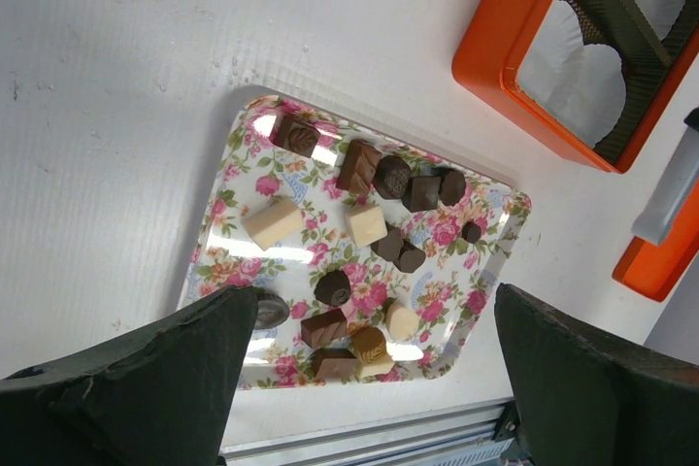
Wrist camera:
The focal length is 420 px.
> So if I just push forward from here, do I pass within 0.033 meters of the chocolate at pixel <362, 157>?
No.
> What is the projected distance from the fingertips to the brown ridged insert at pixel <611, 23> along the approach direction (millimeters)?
Approximately 286 millimeters.
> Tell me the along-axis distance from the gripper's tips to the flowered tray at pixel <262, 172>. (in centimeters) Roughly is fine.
Something like 12 centimeters.
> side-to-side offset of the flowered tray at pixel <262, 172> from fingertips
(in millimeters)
72 millimeters left.
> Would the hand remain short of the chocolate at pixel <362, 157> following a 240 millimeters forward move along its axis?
No.
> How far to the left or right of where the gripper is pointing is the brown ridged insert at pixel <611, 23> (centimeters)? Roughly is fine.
From here, 20 centimeters right.
